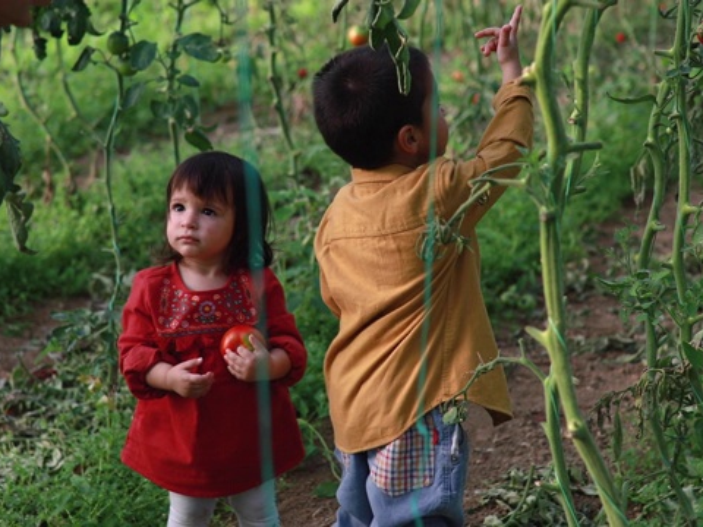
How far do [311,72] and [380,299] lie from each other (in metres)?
3.75

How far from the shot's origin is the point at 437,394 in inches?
81.8

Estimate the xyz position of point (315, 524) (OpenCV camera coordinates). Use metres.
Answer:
(-0.08, 0.59, 2.74)

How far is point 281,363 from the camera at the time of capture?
231 cm

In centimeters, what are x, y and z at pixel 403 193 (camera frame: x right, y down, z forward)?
(9, -12, 208)

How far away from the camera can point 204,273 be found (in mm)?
2375

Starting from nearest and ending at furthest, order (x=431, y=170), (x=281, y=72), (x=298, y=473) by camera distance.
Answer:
(x=431, y=170) < (x=298, y=473) < (x=281, y=72)

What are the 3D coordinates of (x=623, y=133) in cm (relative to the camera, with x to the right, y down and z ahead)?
(106, -51, 476)

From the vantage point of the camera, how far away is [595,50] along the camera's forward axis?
19.5ft

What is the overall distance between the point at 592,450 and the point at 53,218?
306 centimetres

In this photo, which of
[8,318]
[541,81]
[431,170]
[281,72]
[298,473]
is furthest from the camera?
[281,72]

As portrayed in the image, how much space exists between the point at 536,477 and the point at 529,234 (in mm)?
1571

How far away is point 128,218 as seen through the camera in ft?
14.3

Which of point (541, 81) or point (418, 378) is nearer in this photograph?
point (541, 81)

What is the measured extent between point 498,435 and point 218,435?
981mm

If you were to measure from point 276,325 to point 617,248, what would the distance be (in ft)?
6.76

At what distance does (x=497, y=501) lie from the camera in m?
2.67

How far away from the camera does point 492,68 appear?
539 cm

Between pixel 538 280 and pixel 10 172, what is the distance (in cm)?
212

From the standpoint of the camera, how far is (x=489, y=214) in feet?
13.9

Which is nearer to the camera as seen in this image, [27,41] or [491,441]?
[491,441]

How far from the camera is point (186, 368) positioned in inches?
88.9

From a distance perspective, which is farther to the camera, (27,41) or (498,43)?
(27,41)
